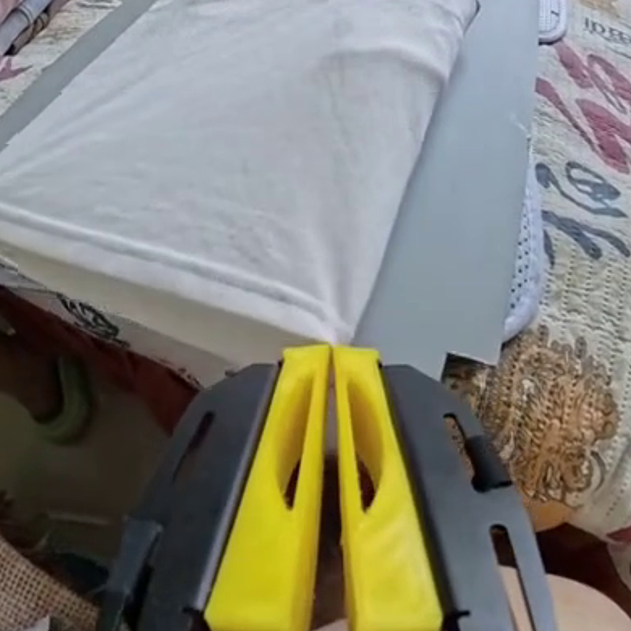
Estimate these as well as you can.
What depth does the camera see the surface at (117, 468) at (meters)?
=> 0.774
Depth-wise, which is further back, the surface at (444, 578) or the surface at (50, 120)?
=> surface at (50, 120)
What's the camera's distance to the surface at (455, 287) (meters)?
=> 0.297
Distance from camera: which is greater, the surface at (135, 57) or the surface at (492, 240)?
=> surface at (135, 57)
0.6 m: is the surface at (609, 382) farther than that from the camera?
=> no
